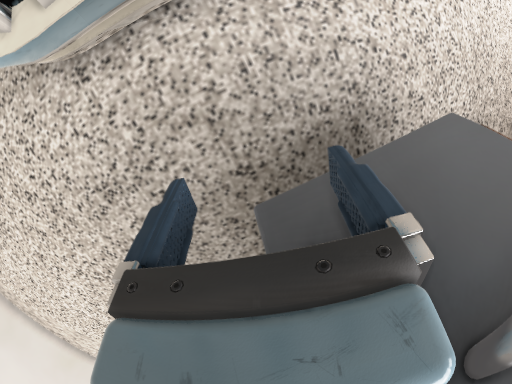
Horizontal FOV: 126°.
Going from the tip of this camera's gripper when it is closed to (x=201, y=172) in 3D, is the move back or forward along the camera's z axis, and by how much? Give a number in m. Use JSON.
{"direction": "forward", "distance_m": 0.143}

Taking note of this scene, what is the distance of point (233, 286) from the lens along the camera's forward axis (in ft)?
0.197

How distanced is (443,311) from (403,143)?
16.2 centimetres

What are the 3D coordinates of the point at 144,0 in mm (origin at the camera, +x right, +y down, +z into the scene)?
(-96, -165, 137)

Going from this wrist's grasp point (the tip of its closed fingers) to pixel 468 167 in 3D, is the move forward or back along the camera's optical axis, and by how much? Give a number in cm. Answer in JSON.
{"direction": "back", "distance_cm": 2.1}

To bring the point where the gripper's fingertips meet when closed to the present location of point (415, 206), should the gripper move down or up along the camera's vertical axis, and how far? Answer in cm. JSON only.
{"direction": "down", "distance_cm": 1.8}

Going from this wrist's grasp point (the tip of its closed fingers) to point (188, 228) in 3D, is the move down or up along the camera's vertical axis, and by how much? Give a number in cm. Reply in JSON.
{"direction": "down", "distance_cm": 3.1}

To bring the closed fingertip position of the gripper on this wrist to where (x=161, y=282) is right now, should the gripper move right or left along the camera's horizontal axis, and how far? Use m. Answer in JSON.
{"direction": "left", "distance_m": 0.031}

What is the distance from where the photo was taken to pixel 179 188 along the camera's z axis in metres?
0.141

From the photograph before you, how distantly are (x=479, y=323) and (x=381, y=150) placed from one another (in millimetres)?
170

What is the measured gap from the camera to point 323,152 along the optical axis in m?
0.312

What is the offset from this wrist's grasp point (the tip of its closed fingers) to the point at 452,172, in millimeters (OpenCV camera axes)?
(153, -7, -15)

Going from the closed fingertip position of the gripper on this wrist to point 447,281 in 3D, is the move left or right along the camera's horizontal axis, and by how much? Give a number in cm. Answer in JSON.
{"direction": "right", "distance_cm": 10.0}

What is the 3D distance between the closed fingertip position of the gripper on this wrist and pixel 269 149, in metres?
0.152

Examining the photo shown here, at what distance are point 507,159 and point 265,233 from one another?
224mm

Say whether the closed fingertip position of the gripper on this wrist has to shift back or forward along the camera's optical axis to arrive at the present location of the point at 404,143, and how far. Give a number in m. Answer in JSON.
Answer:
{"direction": "forward", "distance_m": 0.037}

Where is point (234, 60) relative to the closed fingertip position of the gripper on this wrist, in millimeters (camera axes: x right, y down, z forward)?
(-25, -139, 79)

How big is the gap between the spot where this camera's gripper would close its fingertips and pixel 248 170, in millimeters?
156

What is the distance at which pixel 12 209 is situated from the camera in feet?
0.837

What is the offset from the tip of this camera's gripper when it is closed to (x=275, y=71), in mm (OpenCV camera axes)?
(21, -132, 92)
